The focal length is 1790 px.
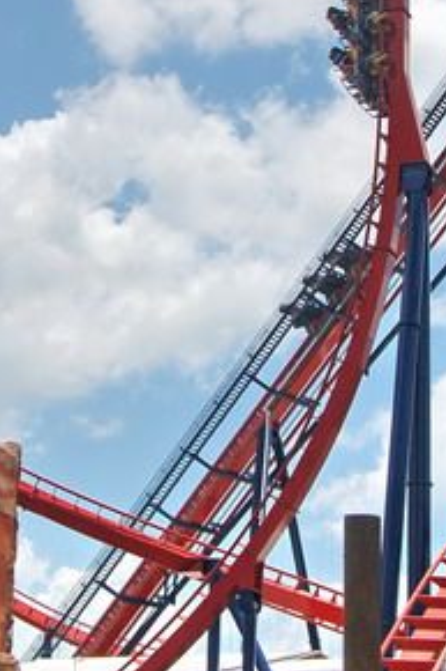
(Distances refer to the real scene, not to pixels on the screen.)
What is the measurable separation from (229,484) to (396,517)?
751cm

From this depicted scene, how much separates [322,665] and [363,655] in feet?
88.3

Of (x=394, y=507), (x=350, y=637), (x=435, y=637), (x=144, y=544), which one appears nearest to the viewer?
(x=350, y=637)

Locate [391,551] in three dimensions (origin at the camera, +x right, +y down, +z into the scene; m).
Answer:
(1.94, 2.48, 20.98)

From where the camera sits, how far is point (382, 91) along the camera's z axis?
24.5 meters

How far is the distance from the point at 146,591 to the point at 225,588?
3267 mm

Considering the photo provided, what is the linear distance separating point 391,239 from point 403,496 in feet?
16.1

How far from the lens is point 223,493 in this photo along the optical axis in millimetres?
28736

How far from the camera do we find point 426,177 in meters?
23.4

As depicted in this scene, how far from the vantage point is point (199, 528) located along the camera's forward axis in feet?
92.8

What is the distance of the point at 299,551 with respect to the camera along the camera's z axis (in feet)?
97.8

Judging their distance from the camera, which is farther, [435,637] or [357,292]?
[357,292]

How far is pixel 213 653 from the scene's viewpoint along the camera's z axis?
2831 cm

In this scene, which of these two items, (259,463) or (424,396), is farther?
(259,463)

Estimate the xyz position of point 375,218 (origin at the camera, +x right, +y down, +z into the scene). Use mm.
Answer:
(2162, -1656, 25410)

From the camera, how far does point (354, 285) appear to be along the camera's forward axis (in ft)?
88.0

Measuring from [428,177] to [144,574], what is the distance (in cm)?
896

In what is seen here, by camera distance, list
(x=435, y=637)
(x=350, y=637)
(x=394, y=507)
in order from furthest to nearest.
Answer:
(x=394, y=507) → (x=435, y=637) → (x=350, y=637)

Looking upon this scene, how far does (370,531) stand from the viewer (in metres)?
4.37

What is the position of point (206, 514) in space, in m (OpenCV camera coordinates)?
(-0.26, 2.84, 28.73)

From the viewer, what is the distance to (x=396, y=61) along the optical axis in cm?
2459

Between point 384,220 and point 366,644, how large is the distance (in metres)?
20.9

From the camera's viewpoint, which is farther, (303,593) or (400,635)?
(303,593)
